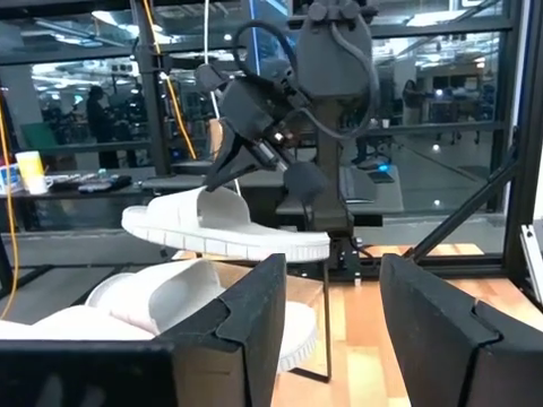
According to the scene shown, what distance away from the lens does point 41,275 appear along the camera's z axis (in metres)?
2.912

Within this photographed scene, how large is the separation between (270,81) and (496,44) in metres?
3.817

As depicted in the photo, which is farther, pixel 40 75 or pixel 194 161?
pixel 40 75

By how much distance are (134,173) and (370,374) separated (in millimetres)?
2148

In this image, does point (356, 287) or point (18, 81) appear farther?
point (18, 81)

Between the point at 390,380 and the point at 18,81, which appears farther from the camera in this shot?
the point at 18,81

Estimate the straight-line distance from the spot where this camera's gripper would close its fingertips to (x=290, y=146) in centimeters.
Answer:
28.0

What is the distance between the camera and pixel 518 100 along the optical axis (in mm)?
613

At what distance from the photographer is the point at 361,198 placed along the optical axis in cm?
109.4

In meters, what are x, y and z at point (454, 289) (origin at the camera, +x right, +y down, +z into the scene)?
(0.040, 0.019, 0.078)

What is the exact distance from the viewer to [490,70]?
10.742 feet

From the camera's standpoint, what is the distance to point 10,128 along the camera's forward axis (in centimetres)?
372.1

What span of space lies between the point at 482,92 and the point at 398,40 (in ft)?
3.073

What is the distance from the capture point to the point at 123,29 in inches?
135.54

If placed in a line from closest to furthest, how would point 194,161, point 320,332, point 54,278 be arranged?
point 320,332 < point 194,161 < point 54,278

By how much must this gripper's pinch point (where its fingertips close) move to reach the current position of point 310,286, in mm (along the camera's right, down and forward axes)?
(62, 148, 629)

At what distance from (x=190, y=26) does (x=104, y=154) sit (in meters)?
1.454

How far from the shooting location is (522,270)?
668mm

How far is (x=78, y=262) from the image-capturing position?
3.070 meters

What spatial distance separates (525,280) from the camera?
660mm

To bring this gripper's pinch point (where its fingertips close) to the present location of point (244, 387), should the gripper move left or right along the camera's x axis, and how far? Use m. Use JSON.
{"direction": "left", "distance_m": 0.023}

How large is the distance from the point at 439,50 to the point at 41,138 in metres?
3.890

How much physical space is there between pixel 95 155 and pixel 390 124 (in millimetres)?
2871

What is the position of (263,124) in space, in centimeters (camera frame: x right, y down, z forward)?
(-0.7, -7.3, 34.1)

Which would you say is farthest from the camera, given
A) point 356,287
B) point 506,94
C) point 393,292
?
point 506,94

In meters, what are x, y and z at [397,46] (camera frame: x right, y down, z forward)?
(1.181, -1.462, 3.336)

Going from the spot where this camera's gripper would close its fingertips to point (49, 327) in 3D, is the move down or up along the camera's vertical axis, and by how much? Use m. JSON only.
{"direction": "down", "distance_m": 0.070}
